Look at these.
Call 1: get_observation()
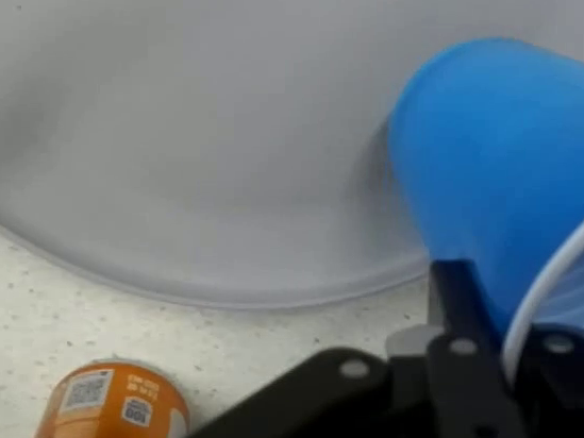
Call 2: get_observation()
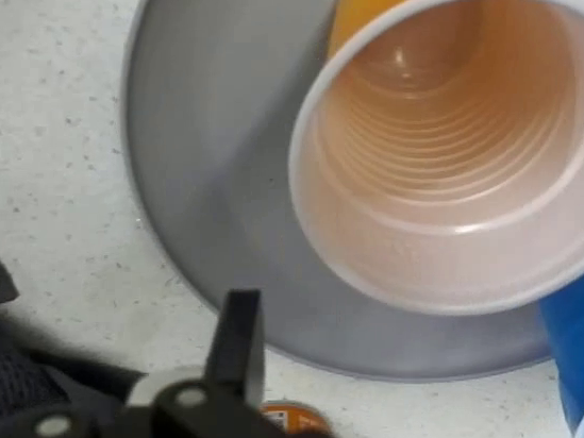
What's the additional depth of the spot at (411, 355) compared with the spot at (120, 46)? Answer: 0.081 m.
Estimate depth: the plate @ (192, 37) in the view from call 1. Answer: 0.251 m.
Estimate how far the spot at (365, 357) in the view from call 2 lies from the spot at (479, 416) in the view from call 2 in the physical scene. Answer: 0.089 m.
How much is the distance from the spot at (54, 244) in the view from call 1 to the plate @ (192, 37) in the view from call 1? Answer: 0.088 m.
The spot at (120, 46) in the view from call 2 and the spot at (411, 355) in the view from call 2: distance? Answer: 0.200 m.
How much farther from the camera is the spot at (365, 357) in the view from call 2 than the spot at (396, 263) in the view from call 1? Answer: 0.100 m.
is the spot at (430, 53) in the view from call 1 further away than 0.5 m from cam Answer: No.
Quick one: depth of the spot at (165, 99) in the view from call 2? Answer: 0.303 m.
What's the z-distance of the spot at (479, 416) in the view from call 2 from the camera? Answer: 0.423 m.
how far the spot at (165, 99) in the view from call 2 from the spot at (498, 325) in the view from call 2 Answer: 0.193 m.
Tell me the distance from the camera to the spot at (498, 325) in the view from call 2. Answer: 0.375 m.
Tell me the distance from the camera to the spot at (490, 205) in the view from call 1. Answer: 0.157 m.
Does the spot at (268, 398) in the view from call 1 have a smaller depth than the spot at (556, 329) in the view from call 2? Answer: Yes.
